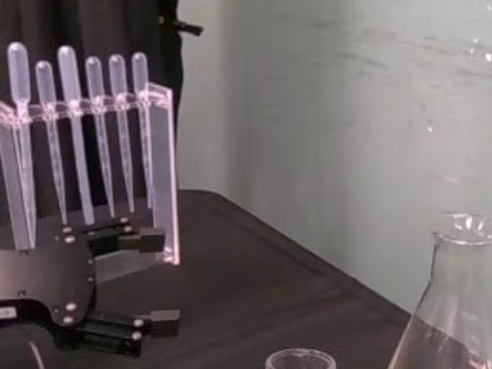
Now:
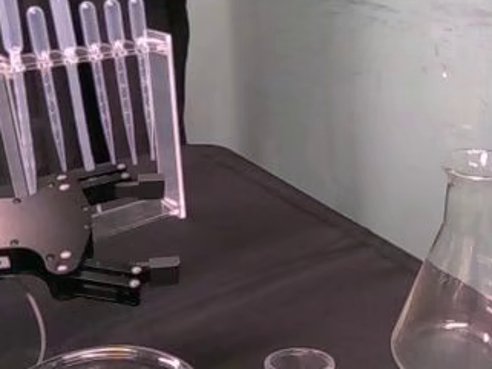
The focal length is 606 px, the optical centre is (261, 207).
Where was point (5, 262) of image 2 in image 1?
[12, 312]
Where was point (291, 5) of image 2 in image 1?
[283, 55]
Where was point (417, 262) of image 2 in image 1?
[404, 314]
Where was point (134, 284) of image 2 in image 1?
[136, 336]
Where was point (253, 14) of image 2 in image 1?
[246, 62]
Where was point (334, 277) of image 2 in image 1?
[324, 328]
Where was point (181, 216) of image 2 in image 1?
[175, 263]
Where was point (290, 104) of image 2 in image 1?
[280, 150]
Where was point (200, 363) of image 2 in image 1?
out of view
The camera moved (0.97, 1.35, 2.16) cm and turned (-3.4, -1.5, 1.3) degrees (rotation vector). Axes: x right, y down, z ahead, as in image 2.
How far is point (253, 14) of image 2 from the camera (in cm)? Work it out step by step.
Same point in image 1: (246, 62)
Lens distortion: small
With the camera's turn undone = (246, 62) rotated by (3.4, 1.5, -1.3) degrees = (258, 24)
Shift in y = 24 - 14 = 10 px
Pixels from centre = 24 - 207 = -183 px
Depth = (focal length * move down - pixels from centre * move ahead) / shift = (606 * 1.35 - (-183) * 2.16) / 10 = (818.1 - (-395.28)) / 10 = 1213.38 / 10 = 121.3 cm
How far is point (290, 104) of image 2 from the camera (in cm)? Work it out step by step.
Same point in image 1: (280, 150)
Lens distortion: small
With the camera's turn undone = (280, 150) rotated by (3.4, 1.5, -1.3) degrees = (294, 113)
Shift in y = 113 - 104 = 9 px, too small to triangulate
Estimated depth ≈ 118.9 cm
